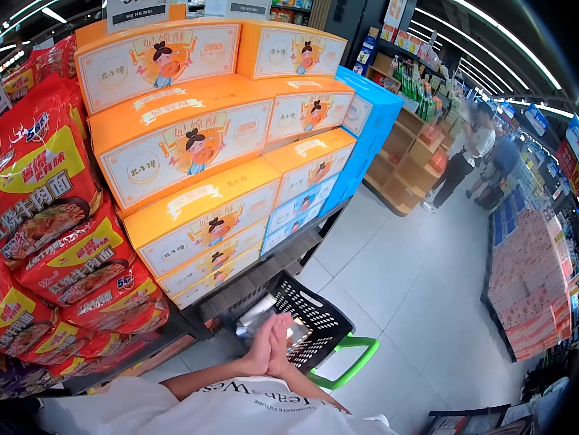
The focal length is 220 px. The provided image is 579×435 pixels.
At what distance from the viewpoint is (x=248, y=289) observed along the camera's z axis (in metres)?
0.94

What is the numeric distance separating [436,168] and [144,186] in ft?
7.50

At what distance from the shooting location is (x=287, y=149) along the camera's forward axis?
0.45 m

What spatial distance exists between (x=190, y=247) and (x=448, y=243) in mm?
2936

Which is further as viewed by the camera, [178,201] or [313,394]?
[313,394]

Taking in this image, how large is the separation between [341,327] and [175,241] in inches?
33.05

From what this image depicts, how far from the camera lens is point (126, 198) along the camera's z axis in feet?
0.82

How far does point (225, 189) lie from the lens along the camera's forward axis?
13.64 inches

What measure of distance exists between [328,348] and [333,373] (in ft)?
0.91

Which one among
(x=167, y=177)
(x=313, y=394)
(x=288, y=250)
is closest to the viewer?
(x=167, y=177)

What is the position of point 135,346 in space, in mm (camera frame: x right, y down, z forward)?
(-562, 482, 580)

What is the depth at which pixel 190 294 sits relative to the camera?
0.49 m

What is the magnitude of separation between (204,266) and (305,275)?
1.27 m

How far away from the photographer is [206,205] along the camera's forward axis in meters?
0.32

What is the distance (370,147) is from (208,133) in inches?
21.65

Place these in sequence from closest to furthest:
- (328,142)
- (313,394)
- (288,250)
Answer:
(313,394), (328,142), (288,250)

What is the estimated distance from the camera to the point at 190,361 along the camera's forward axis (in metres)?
1.05

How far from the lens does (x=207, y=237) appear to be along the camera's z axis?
1.191 feet

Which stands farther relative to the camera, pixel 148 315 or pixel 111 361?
pixel 111 361

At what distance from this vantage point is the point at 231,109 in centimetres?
28.4

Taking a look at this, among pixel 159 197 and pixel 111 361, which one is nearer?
pixel 159 197

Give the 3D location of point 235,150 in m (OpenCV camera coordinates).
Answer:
(-0.089, -0.115, 0.358)

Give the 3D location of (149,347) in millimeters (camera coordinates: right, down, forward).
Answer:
(-556, 530, 662)
